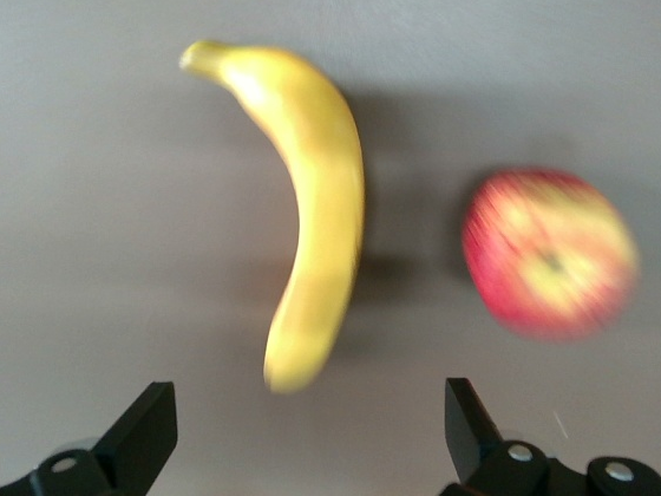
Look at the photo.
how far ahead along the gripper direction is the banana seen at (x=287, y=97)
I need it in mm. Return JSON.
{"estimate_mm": 63}
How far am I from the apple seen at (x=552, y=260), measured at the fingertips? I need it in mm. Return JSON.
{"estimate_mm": 116}
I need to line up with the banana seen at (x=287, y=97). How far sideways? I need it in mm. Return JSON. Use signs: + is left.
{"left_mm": 16}
